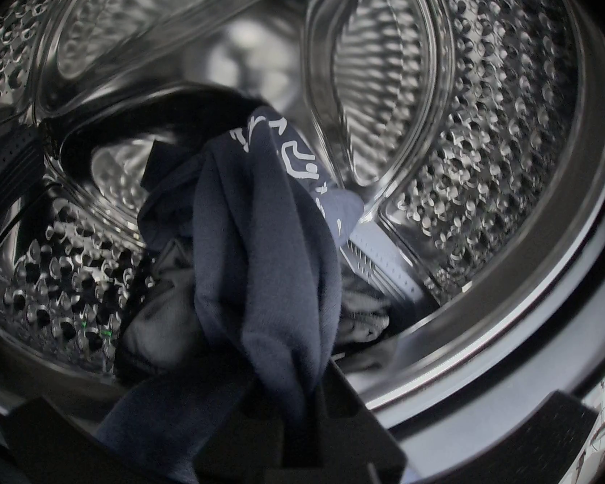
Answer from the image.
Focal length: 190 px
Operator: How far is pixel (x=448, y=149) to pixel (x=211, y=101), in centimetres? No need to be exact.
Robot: 29cm
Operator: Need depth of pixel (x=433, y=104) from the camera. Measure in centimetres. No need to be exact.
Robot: 20cm
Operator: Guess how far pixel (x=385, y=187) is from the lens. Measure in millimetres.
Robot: 282mm
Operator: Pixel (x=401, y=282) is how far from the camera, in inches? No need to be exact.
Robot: 8in
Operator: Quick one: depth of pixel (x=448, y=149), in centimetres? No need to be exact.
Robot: 20cm
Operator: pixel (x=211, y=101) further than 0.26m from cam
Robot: no
